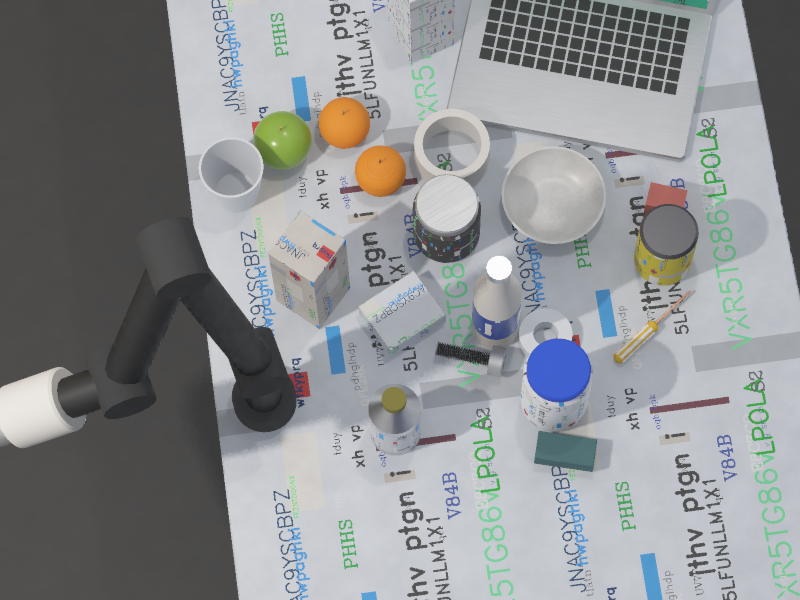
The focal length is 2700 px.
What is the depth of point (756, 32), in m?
4.358
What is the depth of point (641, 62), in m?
3.556
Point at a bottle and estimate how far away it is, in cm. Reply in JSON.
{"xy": [395, 419], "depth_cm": 329.2}
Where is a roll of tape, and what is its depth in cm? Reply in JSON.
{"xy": [540, 321], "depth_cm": 343.7}
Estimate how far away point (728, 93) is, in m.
3.553
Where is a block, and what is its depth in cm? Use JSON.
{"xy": [565, 451], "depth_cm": 337.3}
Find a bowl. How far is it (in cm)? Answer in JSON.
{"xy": [553, 195], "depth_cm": 350.7}
